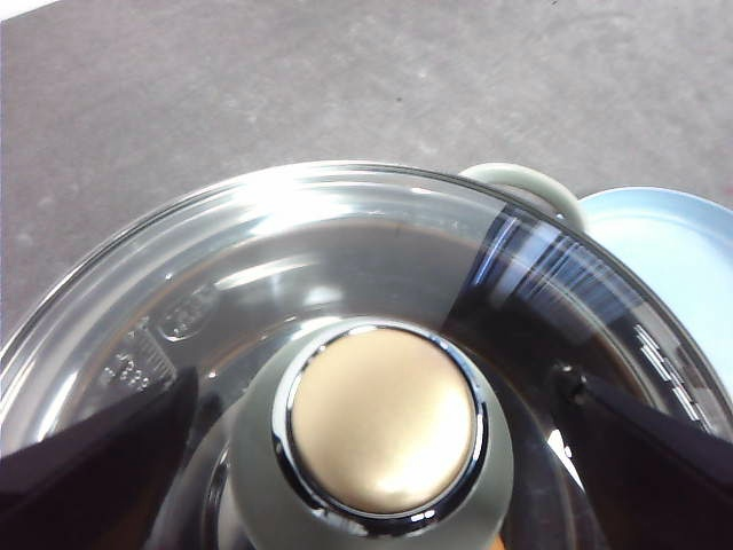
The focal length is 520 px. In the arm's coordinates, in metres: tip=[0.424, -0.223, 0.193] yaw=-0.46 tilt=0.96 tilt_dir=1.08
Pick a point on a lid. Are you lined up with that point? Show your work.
Lid: at (260, 258)
Where the gripper would land, going straight down: (374, 380)
Gap right in the image ≈ -0.043 m
Gap up in the image ≈ 0.068 m
Image right, in the arm's axes = (cos(yaw), sin(yaw)) = (cos(-0.46), sin(-0.46)) = (0.896, -0.444)
Image up, in the arm's axes = (-sin(yaw), cos(yaw)) = (0.444, 0.896)
Move = gap right · image right + gap up · image up = -0.043 · (0.896, -0.444) + 0.068 · (0.444, 0.896) = (-0.008, 0.080) m
Goal = tip + move = (0.424, -0.223) + (-0.008, 0.080) = (0.416, -0.143) m
Distance to move = √((-0.008)² + 0.080²) = 0.080 m
Lined up (within 0.02 m)? 0.080 ≥ 0.02, so no
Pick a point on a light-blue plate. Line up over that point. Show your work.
Light-blue plate: at (672, 235)
Where the gripper would land, going straight down: (374, 380)
Gap right in the image ≈ 0.222 m
Gap up in the image ≈ 0.185 m
Image right, in the arm's axes = (cos(yaw), sin(yaw)) = (cos(-0.46), sin(-0.46)) = (0.896, -0.444)
Image up, in the arm's axes = (-sin(yaw), cos(yaw)) = (0.444, 0.896)
Move = gap right · image right + gap up · image up = 0.222 · (0.896, -0.444) + 0.185 · (0.444, 0.896) = (0.281, 0.067) m
Goal = tip + move = (0.424, -0.223) + (0.281, 0.067) = (0.705, -0.156) m
Distance to move = √(0.281² + 0.067²) = 0.289 m
Lined up to begin with (within 0.02 m)? 0.289 ≥ 0.02, so no
